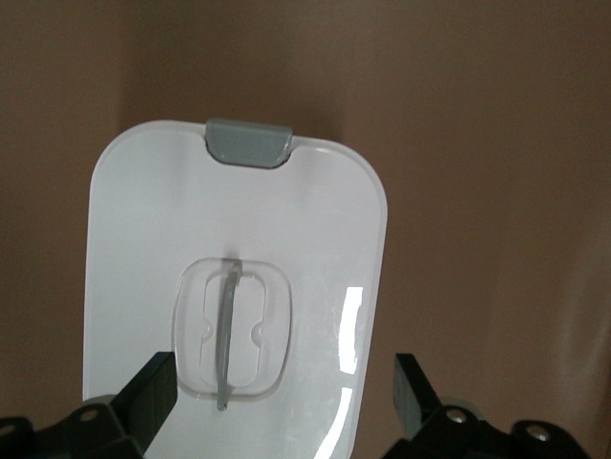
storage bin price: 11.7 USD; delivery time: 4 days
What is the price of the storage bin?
11.7 USD

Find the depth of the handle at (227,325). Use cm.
About 30.1 cm.

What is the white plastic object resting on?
It is resting on a plain brown surface.

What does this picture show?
A white plastic lid or container top with a grey clip and a grey handle sits on a brown surface, with black gripper fingers at the bottom edge.

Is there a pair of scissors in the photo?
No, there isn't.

